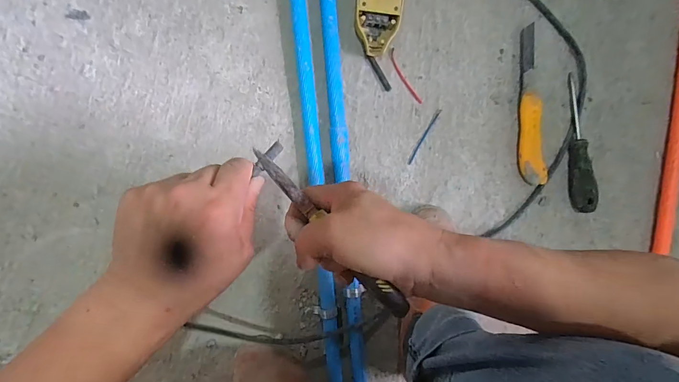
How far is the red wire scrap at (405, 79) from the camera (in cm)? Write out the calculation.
Edges: (390, 49), (419, 104)
Actual size parallel to the image plane ≈ 8.7 cm
Size in pixels = √((419 − 390)² + (104 − 49)²) = 62 px
Focal length ≈ 370 px
Distance = focal length × actual size / size in pixels = 370 × 8.7 / 62 = 51.9 cm
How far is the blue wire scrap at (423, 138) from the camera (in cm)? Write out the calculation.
Edges: (440, 109), (407, 164)
Actual size parallel to the image plane ≈ 9.1 cm
Size in pixels = √((440 − 407)² + (164 − 109)²) = 64 px
Distance = focal length × actual size / size in pixels = 370 × 9.1 / 64 = 52.6 cm
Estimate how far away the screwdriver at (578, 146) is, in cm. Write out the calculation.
Edges: (571, 72), (581, 213)
Actual size parallel to the image plane ≈ 20.9 cm
Size in pixels = √((581 − 571)² + (213 − 72)²) = 141 px
Distance = focal length × actual size / size in pixels = 370 × 20.9 / 141 = 54.8 cm
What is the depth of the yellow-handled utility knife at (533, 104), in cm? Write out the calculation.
Edges: (521, 30), (533, 185)
Actual size parallel to the image plane ≈ 22.5 cm
Size in pixels = √((533 − 521)² + (185 − 30)²) = 155 px
Distance = focal length × actual size / size in pixels = 370 × 22.5 / 155 = 53.7 cm
